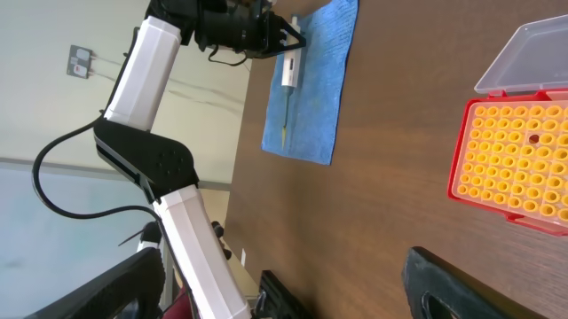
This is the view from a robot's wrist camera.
Measure how far the cloth at [316, 105] and the pipette at [290, 67] are from each other.
=> 0.122 m
Estimate the distance between the camera and the pipette at [290, 67].
=> 0.603 m
Less than 0.4 m from the camera: is that where the tip box at [532, 140] is? Reply YES or NO.
=> YES
Can you estimate how far the tip box at [532, 140] is from the point at [522, 195]?
=> 0.038 m
Depth of the cloth at [316, 105] from the viewer?
=> 0.537 m
Which one is less deep in the scene, the point at [528, 17] or the point at [522, 195]?
=> the point at [522, 195]
I need to know which is nearer the camera, the point at [90, 31] or the point at [177, 180].
=> the point at [177, 180]
